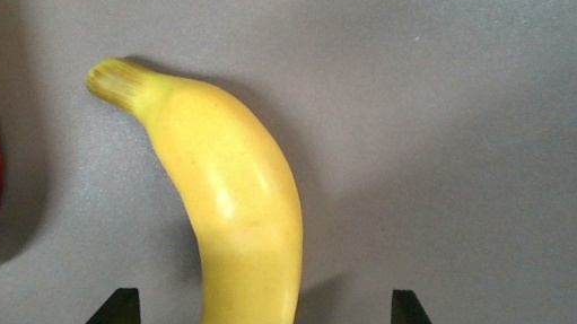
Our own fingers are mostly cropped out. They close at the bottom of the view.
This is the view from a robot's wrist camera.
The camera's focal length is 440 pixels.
[request] Where is the banana at (227, 167) relative to my fingertips, in my own frame?
[reply] left by 1.1 centimeters, up by 5.8 centimeters and back by 1.6 centimeters
